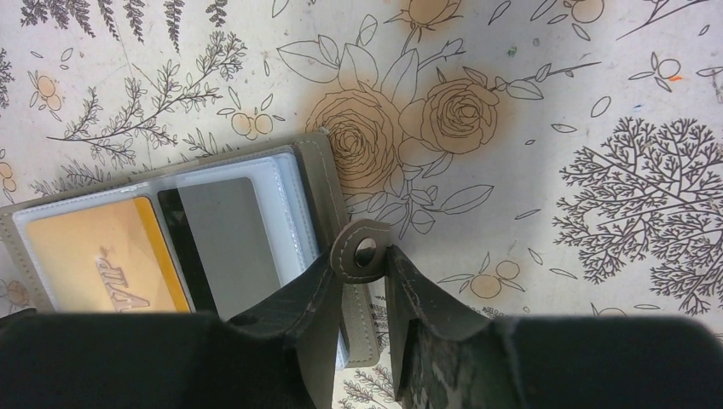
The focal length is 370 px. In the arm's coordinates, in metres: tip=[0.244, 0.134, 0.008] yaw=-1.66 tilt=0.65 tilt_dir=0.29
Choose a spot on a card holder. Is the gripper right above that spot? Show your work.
Card holder: pixel (129, 247)
Where the gripper would land: (363, 253)
Offset right in the picture ≈ -0.106 m
Offset up in the picture ≈ -0.003 m
Picture right, in the arm's axes = (cos(yaw), sin(yaw)) = (cos(-1.66), sin(-1.66)) = (-0.089, -0.996)
Picture up, in the arm's axes = (-sin(yaw), cos(yaw)) = (0.996, -0.089)
Move = offset right × picture right + offset up × picture up = -0.106 × (-0.089, -0.996) + (-0.003) × (0.996, -0.089) = (0.006, 0.106) m
New position = tip + move = (0.244, 0.134) + (0.006, 0.106) = (0.250, 0.240) m
Length of the move = √(0.006² + 0.106²) = 0.106 m
Lined up (within 0.02 m)? 0.106 ≥ 0.02, so no
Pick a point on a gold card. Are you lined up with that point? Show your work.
Gold card: pixel (99, 244)
Where the gripper would land: (363, 253)
Offset right in the picture ≈ -0.121 m
Offset up in the picture ≈ -0.003 m
Picture right, in the arm's axes = (cos(yaw), sin(yaw)) = (cos(-1.66), sin(-1.66)) = (-0.089, -0.996)
Picture up, in the arm's axes = (-sin(yaw), cos(yaw)) = (0.996, -0.089)
Move = offset right × picture right + offset up × picture up = -0.121 × (-0.089, -0.996) + (-0.003) × (0.996, -0.089) = (0.008, 0.121) m
New position = tip + move = (0.244, 0.134) + (0.008, 0.121) = (0.252, 0.255) m
Length of the move = √(0.008² + 0.121²) = 0.121 m
Lined up (within 0.02 m)? 0.121 ≥ 0.02, so no
